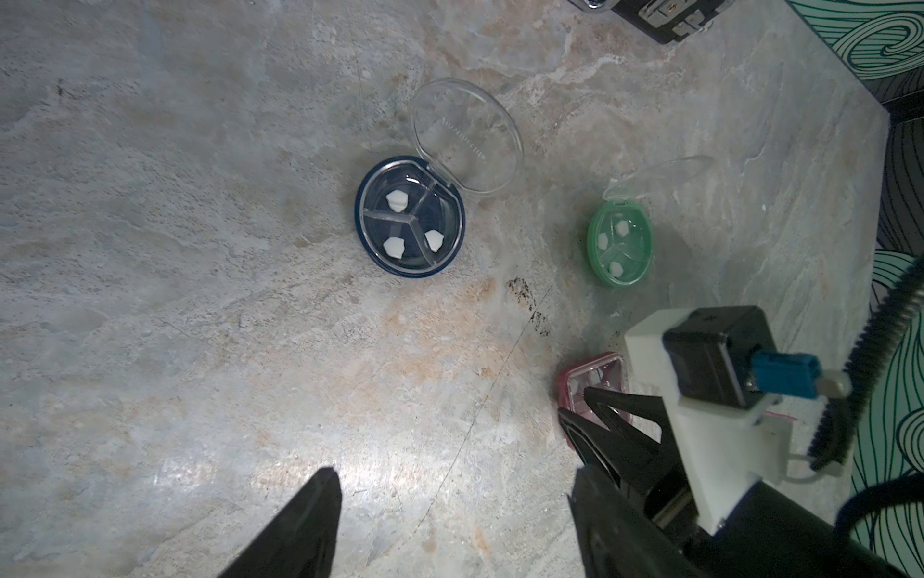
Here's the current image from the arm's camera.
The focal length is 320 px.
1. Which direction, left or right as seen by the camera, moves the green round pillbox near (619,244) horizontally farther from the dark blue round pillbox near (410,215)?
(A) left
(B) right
B
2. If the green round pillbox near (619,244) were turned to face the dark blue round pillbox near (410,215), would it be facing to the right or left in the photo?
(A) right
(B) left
B
